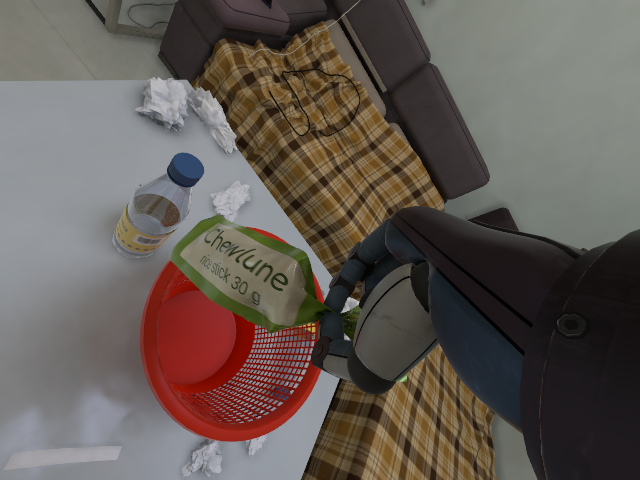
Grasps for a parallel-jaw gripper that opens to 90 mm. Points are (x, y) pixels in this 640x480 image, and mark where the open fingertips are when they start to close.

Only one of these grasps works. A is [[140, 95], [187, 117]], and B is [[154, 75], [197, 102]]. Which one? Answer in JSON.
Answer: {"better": "A", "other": "off_balance"}

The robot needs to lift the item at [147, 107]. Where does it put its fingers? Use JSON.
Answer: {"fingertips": [[140, 89], [190, 112]]}

